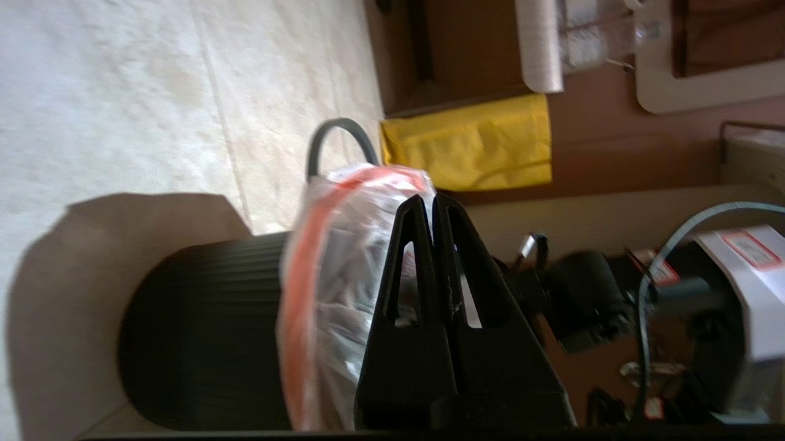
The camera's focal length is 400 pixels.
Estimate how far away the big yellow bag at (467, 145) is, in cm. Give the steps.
Real span ≈ 18.7 cm
Edges: (462, 108), (473, 189)
Span in pixels = √((473 - 462)² + (189 - 108)²) = 82 px
Depth = focal length × real span / span in pixels = 400 × 18.7 / 82 = 91.2 cm
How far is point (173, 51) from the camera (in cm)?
42.5
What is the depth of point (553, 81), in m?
0.727
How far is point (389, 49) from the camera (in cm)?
93.7
